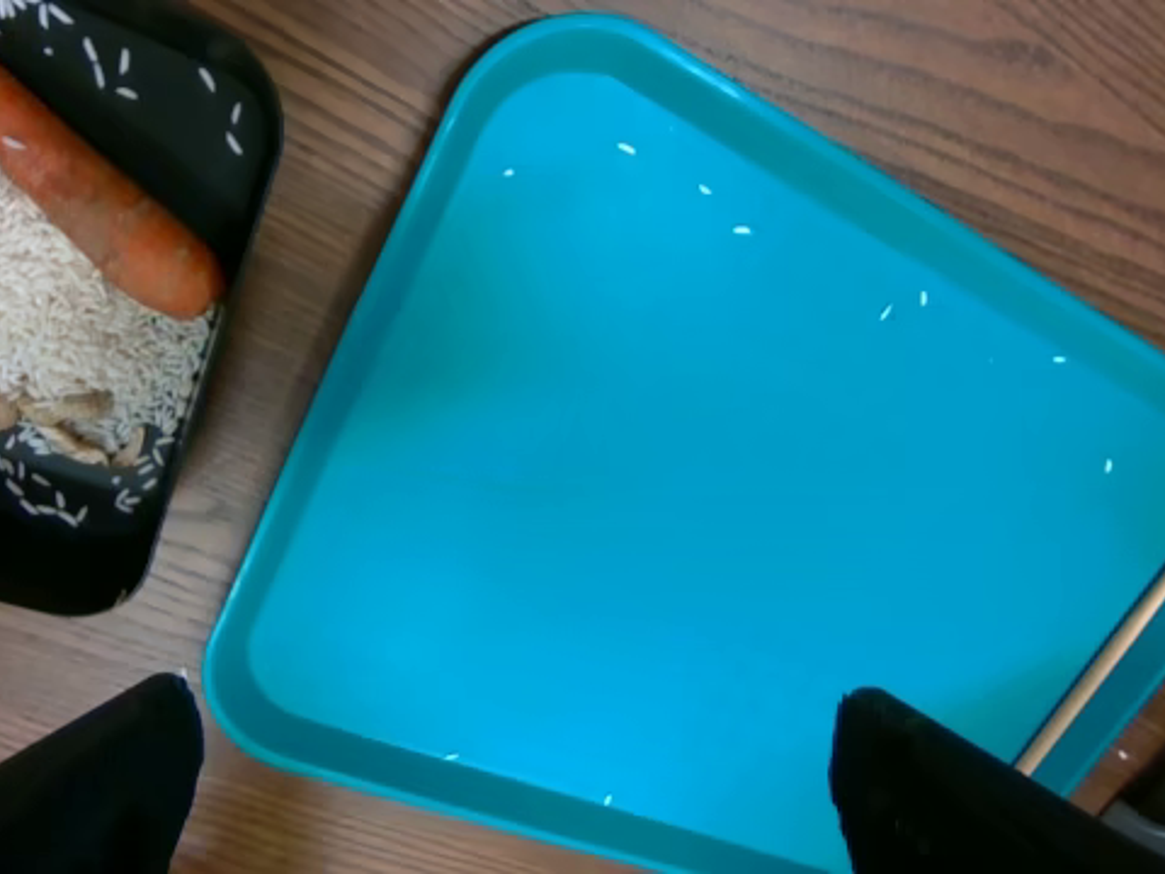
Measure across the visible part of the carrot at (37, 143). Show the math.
True size ≈ 2.1 cm
Edge pixels: (9, 176), (58, 119)
Size in the image = √((58 − 9)² + (176 − 119)²) = 75 px
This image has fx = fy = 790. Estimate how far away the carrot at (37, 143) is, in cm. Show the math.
Distance = focal length × true size ÷ size in the image = 790 × 2.1 ÷ 75 = 22.1 cm
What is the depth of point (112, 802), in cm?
7.6
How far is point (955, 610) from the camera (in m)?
0.36
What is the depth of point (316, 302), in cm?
27.1
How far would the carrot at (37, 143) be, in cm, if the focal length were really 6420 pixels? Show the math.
Distance = focal length × true size ÷ size in the image = 6420 × 2.1 ÷ 75 = 179.8 cm
